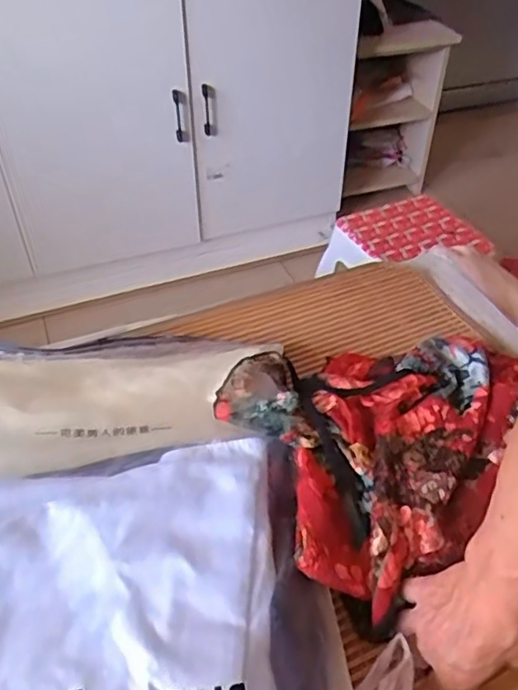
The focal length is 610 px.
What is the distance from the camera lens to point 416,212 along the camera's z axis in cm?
121.1

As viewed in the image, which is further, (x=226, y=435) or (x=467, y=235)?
(x=467, y=235)

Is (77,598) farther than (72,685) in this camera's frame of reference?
Yes

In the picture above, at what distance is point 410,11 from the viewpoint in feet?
5.678

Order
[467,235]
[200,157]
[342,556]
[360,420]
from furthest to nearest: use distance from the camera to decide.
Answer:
[200,157]
[467,235]
[360,420]
[342,556]

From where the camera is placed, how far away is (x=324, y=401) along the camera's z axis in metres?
0.566

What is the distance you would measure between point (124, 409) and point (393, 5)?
5.172 feet

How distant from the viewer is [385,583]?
481 mm

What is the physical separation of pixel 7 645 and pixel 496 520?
329 mm

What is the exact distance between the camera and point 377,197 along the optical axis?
1788 mm

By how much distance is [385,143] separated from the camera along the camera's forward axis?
1.800 metres

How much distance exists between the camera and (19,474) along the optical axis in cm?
53.9

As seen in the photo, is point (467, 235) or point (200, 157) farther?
point (200, 157)

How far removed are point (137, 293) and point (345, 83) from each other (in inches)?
27.78

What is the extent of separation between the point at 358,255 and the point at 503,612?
882 mm

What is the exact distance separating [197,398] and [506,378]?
31.9cm

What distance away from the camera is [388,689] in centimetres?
42.8

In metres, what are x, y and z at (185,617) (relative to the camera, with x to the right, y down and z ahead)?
(-0.050, 0.188, 0.434)

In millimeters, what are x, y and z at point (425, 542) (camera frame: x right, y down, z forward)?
(138, 163, 504)

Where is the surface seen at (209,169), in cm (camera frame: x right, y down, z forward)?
(-11.3, -41.0, 140.9)

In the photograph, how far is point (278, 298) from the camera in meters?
0.726

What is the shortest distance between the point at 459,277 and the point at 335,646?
49.2 centimetres

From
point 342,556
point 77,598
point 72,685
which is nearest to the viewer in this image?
point 72,685
